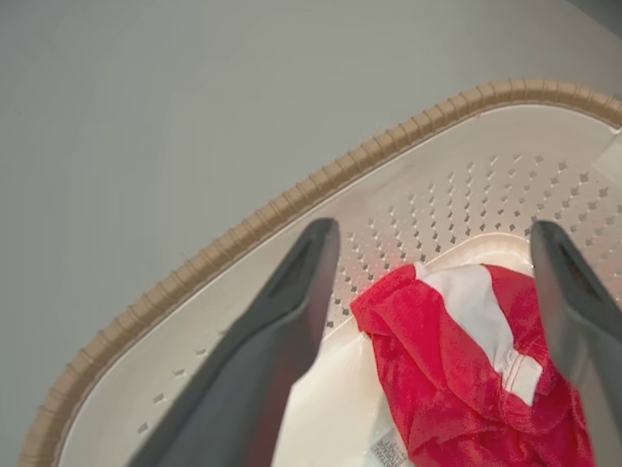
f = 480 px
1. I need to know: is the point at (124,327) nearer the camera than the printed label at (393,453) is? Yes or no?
Yes
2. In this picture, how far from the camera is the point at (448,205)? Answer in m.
0.271
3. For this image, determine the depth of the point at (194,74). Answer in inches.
17.2
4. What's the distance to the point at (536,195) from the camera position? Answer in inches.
10.4
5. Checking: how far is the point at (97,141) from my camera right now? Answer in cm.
42.9
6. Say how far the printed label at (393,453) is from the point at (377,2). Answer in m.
0.375
